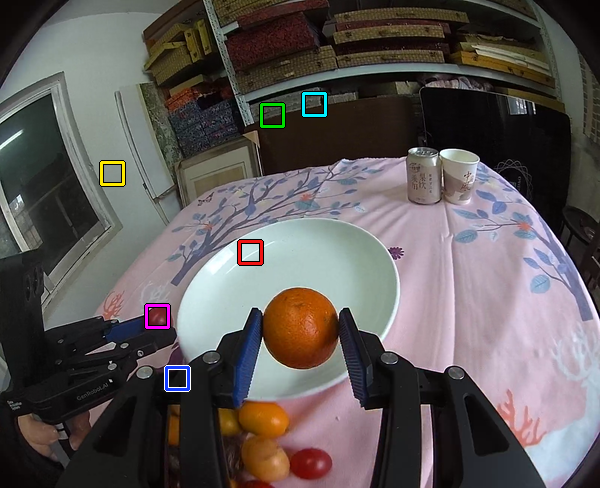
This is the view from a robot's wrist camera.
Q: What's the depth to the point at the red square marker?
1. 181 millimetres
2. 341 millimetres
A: 2
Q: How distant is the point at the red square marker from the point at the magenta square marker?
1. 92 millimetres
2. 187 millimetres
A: 2
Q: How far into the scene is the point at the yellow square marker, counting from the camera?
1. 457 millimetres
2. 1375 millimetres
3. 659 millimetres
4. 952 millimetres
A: 4
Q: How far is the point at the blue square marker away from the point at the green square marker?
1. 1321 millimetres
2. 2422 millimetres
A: 1
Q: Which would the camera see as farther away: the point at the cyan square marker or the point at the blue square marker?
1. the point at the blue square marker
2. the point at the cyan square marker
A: 2
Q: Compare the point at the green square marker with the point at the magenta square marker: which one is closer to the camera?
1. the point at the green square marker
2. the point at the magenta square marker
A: 2
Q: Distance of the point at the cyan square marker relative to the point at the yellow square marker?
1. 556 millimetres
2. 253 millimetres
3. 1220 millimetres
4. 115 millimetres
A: 3
